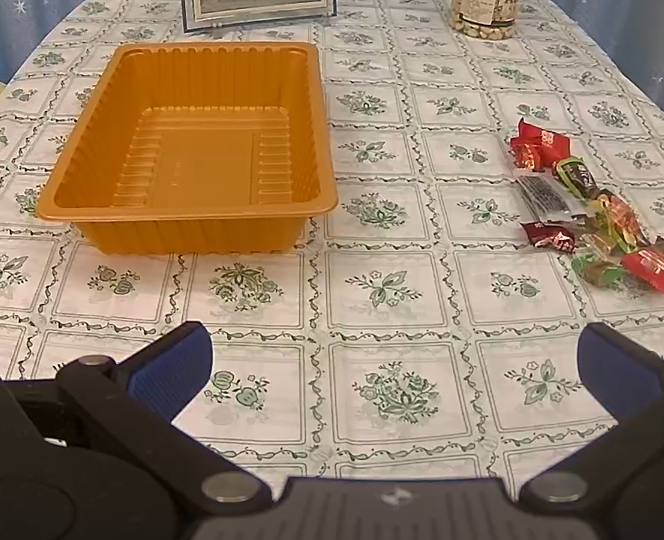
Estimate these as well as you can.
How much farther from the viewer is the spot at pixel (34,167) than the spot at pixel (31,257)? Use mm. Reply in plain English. 75 mm farther.
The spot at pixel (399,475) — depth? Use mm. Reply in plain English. That's 307 mm.
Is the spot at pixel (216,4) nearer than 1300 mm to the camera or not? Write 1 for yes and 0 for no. 1
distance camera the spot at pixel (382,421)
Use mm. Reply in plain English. 331 mm or so.
